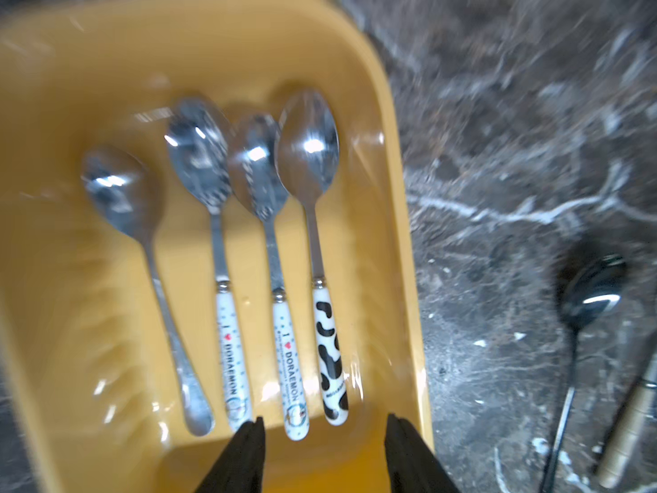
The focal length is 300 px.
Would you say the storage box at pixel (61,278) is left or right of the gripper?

left

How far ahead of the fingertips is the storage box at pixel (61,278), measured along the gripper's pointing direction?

6.2 centimetres

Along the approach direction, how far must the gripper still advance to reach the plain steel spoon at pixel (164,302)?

8.6 centimetres

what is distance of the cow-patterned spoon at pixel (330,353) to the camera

18.3 centimetres

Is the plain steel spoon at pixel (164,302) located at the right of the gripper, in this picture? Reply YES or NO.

NO

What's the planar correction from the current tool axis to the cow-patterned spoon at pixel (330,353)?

0.6 centimetres to the right; 4.2 centimetres down

